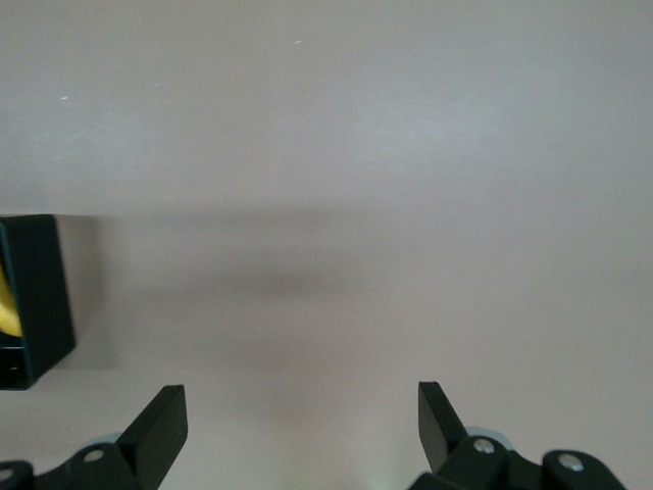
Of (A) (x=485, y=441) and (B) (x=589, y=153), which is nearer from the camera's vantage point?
(A) (x=485, y=441)

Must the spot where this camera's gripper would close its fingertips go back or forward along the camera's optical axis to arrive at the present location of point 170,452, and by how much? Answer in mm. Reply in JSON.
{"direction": "back", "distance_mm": 30}

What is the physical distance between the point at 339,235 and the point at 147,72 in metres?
0.35

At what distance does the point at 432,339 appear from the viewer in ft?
1.94

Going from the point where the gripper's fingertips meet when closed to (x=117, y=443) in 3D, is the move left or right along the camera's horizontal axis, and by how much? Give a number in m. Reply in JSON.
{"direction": "left", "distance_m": 0.050}

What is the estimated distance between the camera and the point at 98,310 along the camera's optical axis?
0.63m

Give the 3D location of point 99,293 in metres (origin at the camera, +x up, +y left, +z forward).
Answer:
(-0.075, 0.366, 0.625)

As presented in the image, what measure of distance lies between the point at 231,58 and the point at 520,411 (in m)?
0.67

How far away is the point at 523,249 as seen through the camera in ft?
1.81

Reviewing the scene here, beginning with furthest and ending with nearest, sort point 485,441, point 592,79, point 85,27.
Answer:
point 85,27
point 592,79
point 485,441

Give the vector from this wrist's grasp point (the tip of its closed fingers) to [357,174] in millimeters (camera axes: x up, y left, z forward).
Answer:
(161, -51, 388)

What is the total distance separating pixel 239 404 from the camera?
645 mm

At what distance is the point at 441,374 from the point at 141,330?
47.9 cm

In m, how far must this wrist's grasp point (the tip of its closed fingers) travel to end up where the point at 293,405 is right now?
0.51

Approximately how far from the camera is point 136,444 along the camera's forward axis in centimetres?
11.3

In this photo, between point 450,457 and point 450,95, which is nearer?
point 450,457

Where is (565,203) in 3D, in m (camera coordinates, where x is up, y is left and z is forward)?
(0.059, -0.324, 0.536)

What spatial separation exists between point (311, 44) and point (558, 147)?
1.168 feet

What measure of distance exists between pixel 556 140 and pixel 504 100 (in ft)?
0.29

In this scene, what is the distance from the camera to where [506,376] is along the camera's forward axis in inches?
23.40

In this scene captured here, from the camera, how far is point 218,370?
2.083ft

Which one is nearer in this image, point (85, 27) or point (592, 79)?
point (592, 79)

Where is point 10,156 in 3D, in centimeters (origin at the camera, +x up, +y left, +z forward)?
(13.5, 48.0, 58.9)

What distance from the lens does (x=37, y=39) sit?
0.55m

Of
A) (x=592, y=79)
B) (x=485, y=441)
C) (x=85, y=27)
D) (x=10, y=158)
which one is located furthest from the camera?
(x=10, y=158)

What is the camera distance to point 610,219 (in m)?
0.54

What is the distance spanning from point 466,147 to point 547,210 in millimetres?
142
